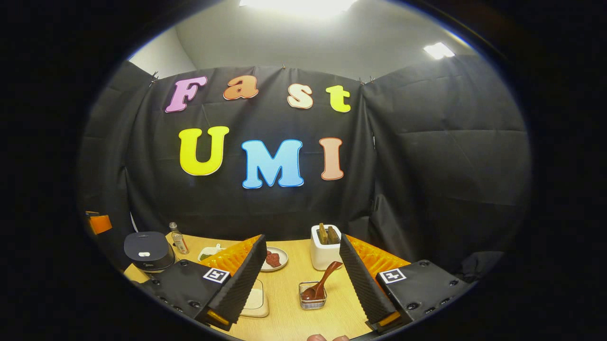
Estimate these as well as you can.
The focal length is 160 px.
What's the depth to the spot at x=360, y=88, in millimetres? 1188 millimetres
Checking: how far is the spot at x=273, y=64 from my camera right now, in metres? 0.926 metres
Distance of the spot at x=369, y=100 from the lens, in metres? 1.109 metres
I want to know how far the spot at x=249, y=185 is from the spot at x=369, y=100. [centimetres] 123.6 centimetres
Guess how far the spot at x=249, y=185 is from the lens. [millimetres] 801 millimetres
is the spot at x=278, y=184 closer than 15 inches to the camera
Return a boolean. false
